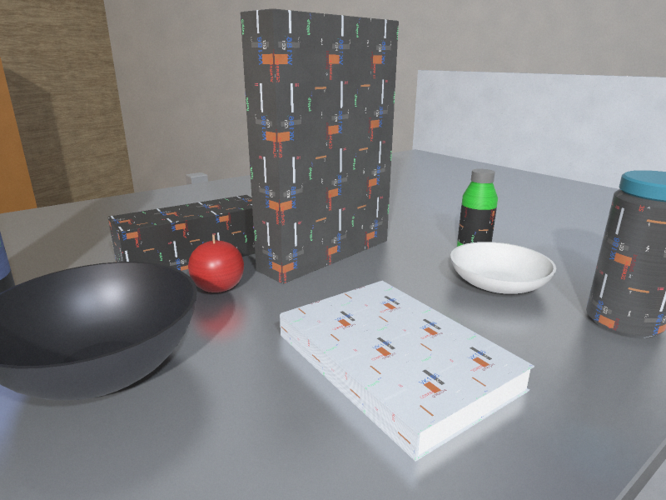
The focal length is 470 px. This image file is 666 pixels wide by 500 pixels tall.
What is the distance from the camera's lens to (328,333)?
0.421 m

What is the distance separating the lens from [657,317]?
1.468ft

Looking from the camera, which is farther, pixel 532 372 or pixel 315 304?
pixel 315 304

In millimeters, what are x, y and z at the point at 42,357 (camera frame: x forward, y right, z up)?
(411, -255, -95)

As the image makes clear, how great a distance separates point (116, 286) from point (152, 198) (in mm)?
479

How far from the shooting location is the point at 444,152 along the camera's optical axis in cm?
133.9

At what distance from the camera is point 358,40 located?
54.9 cm

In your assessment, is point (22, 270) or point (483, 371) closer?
point (483, 371)

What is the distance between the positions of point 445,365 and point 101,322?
32.8 centimetres

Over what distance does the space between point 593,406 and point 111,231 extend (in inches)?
21.73

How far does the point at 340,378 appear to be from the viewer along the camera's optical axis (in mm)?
381

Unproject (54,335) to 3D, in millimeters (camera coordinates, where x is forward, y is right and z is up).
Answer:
(432, -257, -79)

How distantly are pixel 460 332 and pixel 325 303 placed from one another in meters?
0.134

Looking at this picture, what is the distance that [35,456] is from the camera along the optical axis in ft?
1.054

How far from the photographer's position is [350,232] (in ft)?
2.082

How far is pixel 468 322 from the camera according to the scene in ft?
1.604
